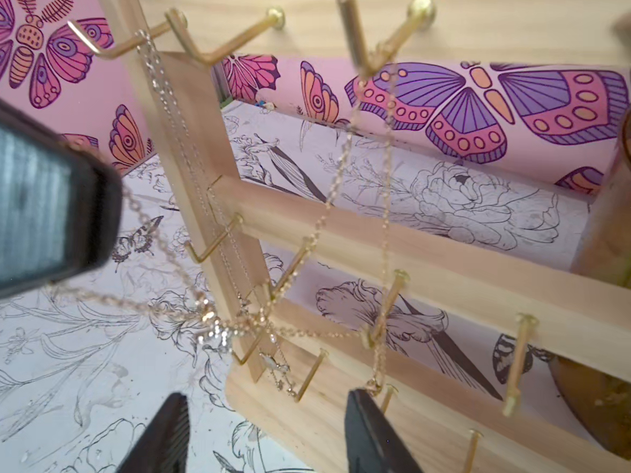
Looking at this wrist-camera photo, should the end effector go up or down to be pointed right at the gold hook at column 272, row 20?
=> Seen from the hand camera, aiming at the gold hook at column 272, row 20 calls for a shift up.
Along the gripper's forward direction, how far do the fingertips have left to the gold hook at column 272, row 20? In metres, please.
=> The along-axis distance from the fingertips to the gold hook at column 272, row 20 works out to 0.050 metres.
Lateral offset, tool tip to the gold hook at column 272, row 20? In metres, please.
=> Lining my fingers up with the gold hook at column 272, row 20 takes a sideways move of 0.001 metres to the right.
